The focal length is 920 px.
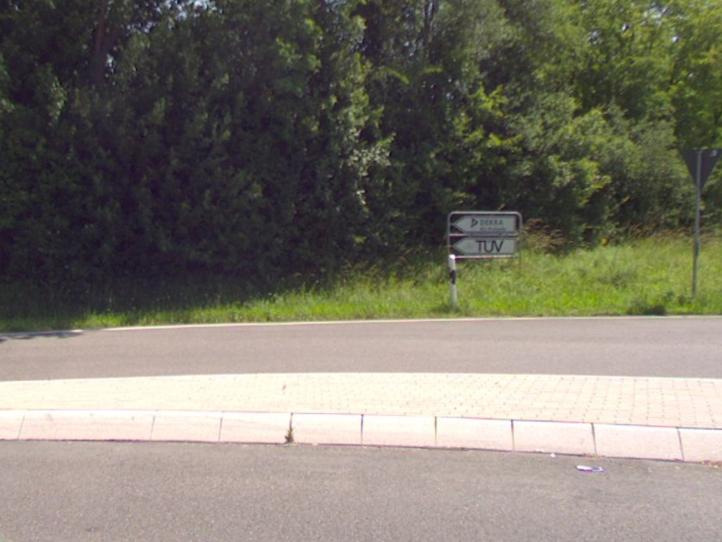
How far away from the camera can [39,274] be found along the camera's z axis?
1766 cm

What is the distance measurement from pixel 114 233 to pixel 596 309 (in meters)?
8.77

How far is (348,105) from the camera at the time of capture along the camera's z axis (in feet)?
66.1

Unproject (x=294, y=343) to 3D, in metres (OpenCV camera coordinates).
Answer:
(-0.94, 0.97, 12.77)

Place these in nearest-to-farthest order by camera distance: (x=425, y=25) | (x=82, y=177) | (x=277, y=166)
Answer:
(x=82, y=177), (x=277, y=166), (x=425, y=25)

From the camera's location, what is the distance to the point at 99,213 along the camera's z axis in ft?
58.1

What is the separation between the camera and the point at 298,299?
59.3 ft

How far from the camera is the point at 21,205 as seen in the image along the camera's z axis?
1725 cm

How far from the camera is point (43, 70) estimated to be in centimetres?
1735

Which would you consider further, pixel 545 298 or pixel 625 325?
pixel 545 298

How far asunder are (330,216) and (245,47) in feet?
12.8

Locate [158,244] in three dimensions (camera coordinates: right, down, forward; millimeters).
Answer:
(-3870, -483, 17305)

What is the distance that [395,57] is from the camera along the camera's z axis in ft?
69.6

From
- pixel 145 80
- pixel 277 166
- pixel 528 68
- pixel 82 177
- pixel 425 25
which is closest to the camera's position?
pixel 145 80

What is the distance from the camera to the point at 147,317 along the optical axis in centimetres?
1513

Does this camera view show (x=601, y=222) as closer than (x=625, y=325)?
No

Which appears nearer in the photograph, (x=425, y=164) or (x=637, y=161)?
(x=425, y=164)

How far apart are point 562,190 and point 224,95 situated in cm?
896

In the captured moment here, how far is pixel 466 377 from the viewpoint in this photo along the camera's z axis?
8.77 m

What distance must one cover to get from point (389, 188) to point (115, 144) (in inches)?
239

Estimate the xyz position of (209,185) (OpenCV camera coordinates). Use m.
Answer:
(-2.99, -1.63, 17.87)

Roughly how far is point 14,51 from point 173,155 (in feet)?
13.1

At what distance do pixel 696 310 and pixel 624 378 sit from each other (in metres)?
7.63
